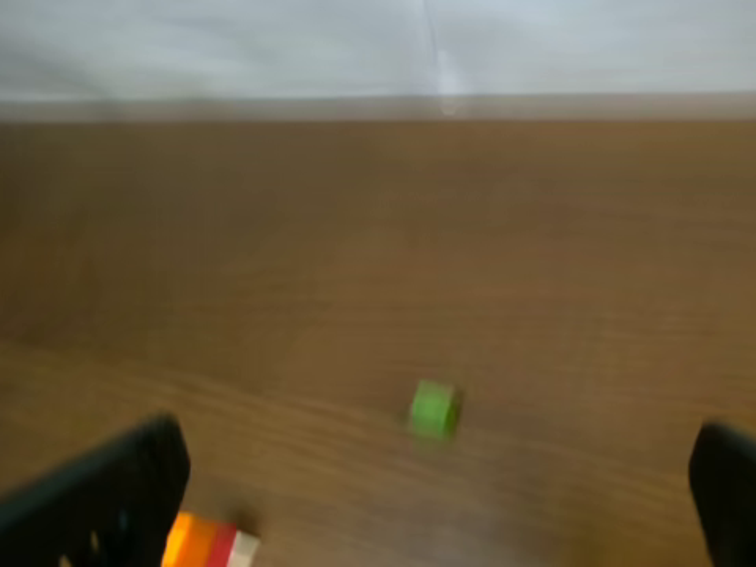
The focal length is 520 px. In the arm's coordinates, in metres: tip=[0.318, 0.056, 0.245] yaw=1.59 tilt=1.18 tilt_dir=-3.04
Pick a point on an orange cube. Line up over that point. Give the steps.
Orange cube: at (191, 542)
Where the gripper would land: below the image
Gap right in the image: about -0.186 m
Gap up in the image: about 0.029 m
Image right, in the arm's axes = (cos(yaw), sin(yaw)) = (cos(1.59), sin(1.59)) = (-0.019, 1.000)
Image up, in the arm's axes = (-sin(yaw), cos(yaw)) = (-1.000, -0.019)
Move = gap right * image right + gap up * image up = -0.186 * (-0.019, 1.000) + 0.029 * (-1.000, -0.019) = (-0.025, -0.187) m
Goal = tip + move = (0.318, 0.056) + (-0.025, -0.187) = (0.293, -0.131) m
Length of the move = sqrt((-0.025)^2 + (-0.187)^2) = 0.189 m
Lined up already (within 0.02 m)? 0.189 >= 0.02, so no
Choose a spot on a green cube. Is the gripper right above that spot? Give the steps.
Green cube: at (432, 408)
Where the gripper would land: below the image
Gap right in the image: about -0.053 m
Gap up in the image: about 0.124 m
Image right, in the arm's axes = (cos(yaw), sin(yaw)) = (cos(1.59), sin(1.59)) = (-0.019, 1.000)
Image up, in the arm's axes = (-sin(yaw), cos(yaw)) = (-1.000, -0.019)
Move = gap right * image right + gap up * image up = -0.053 * (-0.019, 1.000) + 0.124 * (-1.000, -0.019) = (-0.123, -0.055) m
Goal = tip + move = (0.318, 0.056) + (-0.123, -0.055) = (0.195, 0.001) m
Length of the move = sqrt((-0.123)^2 + (-0.055)^2) = 0.135 m
Lined up (within 0.02 m)? 0.135 >= 0.02, so no
